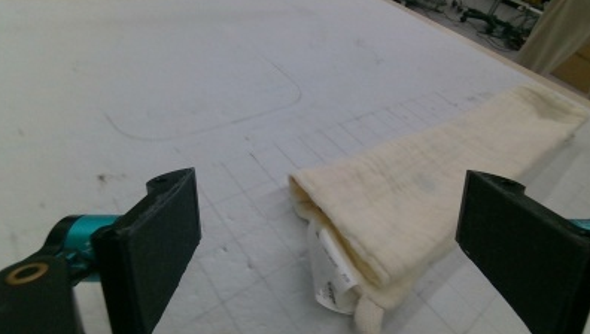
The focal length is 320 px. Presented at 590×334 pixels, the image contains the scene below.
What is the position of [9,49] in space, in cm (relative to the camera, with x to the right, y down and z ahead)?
(-20.1, -8.3, 22.9)

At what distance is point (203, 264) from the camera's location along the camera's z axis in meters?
0.144

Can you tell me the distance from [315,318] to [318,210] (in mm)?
48

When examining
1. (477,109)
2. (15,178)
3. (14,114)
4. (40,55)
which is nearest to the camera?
(15,178)

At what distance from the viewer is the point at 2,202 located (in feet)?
0.478

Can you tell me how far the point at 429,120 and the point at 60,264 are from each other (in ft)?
0.912

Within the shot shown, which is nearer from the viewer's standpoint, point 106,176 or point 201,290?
point 201,290

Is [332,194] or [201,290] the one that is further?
[332,194]

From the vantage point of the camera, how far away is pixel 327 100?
0.877 feet

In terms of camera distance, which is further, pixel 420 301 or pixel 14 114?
pixel 14 114

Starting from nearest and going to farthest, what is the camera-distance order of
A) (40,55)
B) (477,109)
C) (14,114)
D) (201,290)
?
(201,290) → (14,114) → (40,55) → (477,109)

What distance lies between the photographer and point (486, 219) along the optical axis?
85 mm

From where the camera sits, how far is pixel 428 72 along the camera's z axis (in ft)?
1.166

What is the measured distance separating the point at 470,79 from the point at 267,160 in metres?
0.288

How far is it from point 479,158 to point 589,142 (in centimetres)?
18.9

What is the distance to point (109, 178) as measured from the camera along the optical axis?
167 mm

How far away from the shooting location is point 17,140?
173 mm

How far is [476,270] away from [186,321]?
14.7 cm

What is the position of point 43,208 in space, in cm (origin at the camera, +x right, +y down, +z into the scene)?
(-11.5, 1.9, 14.8)

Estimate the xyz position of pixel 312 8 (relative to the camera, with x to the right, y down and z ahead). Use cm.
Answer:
(2.3, -21.2, 43.2)

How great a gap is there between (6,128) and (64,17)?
0.155 meters

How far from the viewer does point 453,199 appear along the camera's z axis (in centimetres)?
18.6

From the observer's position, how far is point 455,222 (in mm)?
172
